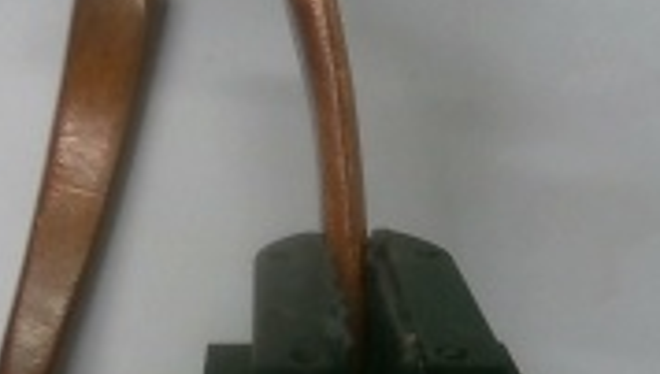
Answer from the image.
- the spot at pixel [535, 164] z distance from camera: 0.13 m
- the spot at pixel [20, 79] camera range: 0.15 m
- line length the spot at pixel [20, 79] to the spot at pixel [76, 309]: 0.05 m
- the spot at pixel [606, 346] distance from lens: 0.12 m
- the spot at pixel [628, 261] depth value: 0.13 m
